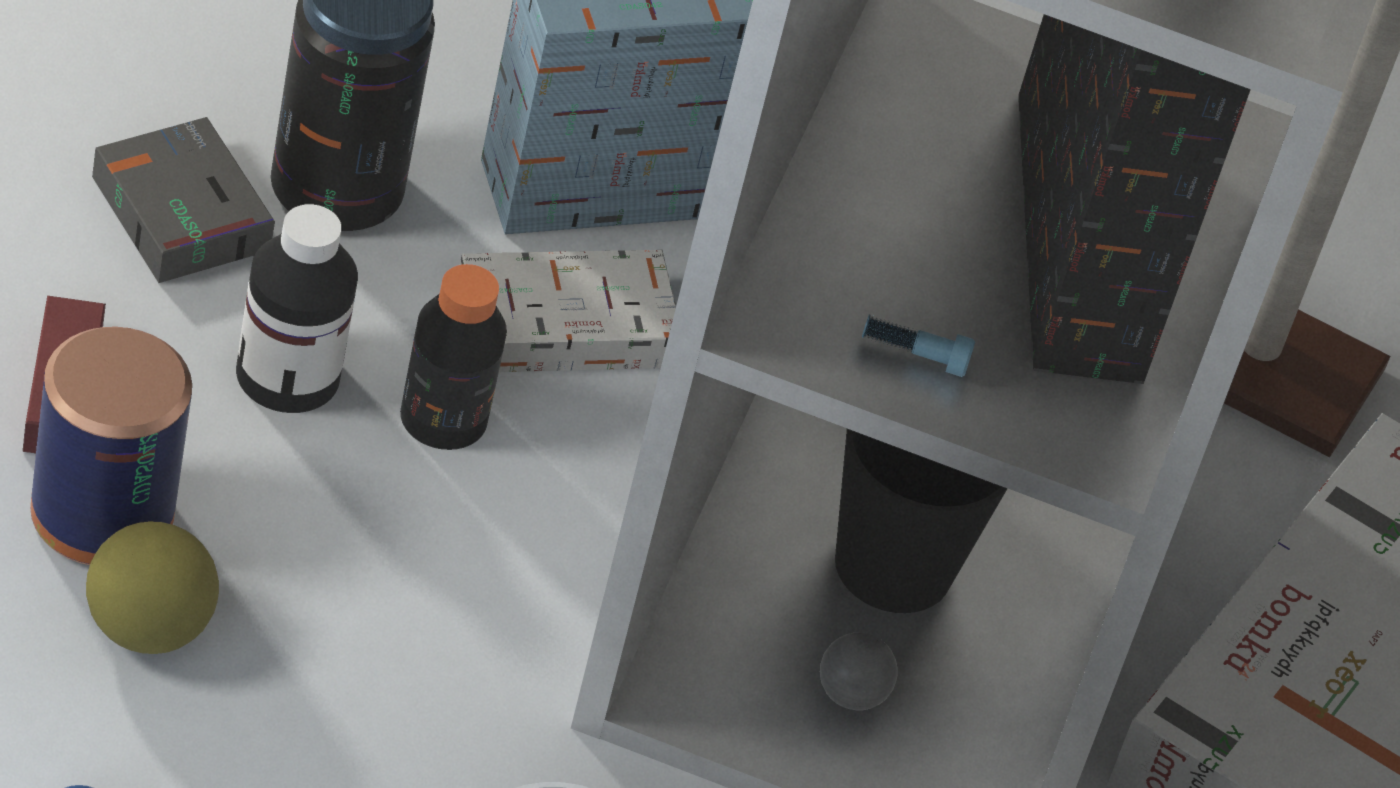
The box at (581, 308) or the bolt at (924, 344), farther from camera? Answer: It's the box.
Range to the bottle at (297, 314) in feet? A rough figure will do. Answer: 8 feet from the camera.
